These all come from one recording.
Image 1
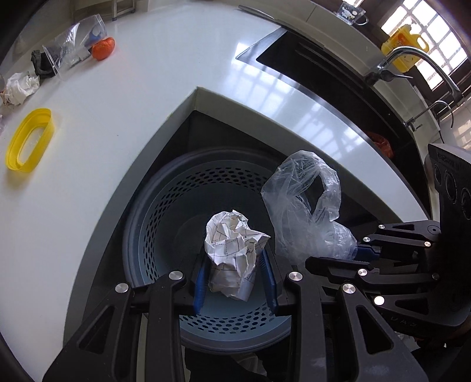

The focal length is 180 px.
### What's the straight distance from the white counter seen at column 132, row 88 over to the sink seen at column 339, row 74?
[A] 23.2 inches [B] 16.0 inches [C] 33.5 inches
[A] 23.2 inches

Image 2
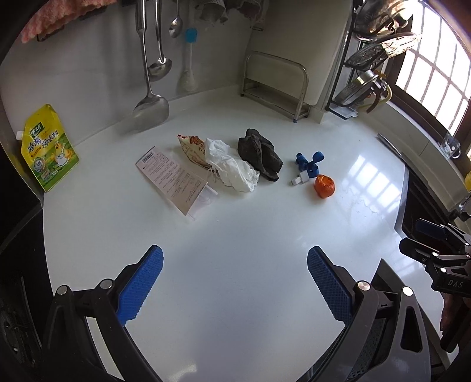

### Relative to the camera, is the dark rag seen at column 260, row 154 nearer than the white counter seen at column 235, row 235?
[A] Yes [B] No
[B] No

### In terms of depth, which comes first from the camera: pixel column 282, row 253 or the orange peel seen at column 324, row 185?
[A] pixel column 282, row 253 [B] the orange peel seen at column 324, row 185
[A] pixel column 282, row 253

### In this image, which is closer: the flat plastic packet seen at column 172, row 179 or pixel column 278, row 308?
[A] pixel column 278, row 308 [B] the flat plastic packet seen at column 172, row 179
[A] pixel column 278, row 308

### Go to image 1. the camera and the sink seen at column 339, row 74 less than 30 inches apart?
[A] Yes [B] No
[A] Yes

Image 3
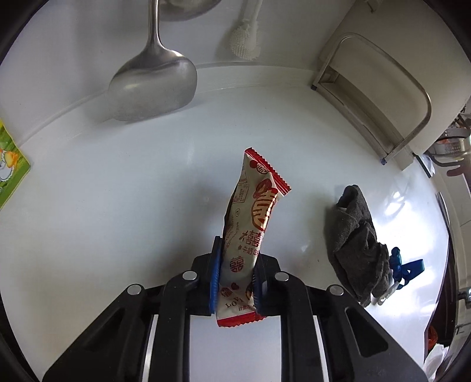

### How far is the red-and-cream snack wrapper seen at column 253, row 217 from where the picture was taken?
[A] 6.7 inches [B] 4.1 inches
[B] 4.1 inches

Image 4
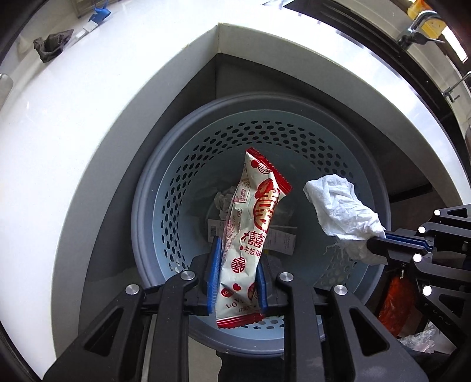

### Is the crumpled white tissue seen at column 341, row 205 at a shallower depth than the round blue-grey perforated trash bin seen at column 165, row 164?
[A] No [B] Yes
[B] Yes

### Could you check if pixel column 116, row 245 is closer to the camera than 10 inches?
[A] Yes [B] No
[A] Yes

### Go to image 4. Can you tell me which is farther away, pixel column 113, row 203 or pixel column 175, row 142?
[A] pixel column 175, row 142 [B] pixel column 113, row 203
[A] pixel column 175, row 142

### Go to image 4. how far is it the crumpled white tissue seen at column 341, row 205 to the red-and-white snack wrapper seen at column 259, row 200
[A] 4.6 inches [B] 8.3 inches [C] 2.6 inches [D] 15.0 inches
[C] 2.6 inches

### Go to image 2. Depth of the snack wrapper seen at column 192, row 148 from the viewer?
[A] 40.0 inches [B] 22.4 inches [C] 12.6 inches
[C] 12.6 inches

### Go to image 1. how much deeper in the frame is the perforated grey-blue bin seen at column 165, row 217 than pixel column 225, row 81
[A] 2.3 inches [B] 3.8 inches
[B] 3.8 inches

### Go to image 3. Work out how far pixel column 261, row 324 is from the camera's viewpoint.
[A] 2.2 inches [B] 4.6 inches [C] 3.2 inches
[B] 4.6 inches

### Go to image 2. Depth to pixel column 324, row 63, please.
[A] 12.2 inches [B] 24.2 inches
[A] 12.2 inches

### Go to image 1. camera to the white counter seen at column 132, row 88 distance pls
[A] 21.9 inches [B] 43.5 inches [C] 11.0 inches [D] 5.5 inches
[D] 5.5 inches

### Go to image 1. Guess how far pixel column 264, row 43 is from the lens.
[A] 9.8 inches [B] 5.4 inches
[A] 9.8 inches

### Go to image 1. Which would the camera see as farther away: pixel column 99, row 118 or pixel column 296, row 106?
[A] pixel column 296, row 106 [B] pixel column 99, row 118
[A] pixel column 296, row 106

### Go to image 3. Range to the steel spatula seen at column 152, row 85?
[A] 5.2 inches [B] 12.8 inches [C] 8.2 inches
[A] 5.2 inches

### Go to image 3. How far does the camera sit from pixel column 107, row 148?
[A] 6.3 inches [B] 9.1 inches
[A] 6.3 inches

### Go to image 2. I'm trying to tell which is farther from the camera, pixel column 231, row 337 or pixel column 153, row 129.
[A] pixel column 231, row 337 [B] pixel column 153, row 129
[B] pixel column 153, row 129

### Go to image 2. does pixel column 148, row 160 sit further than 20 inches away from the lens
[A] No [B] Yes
[A] No

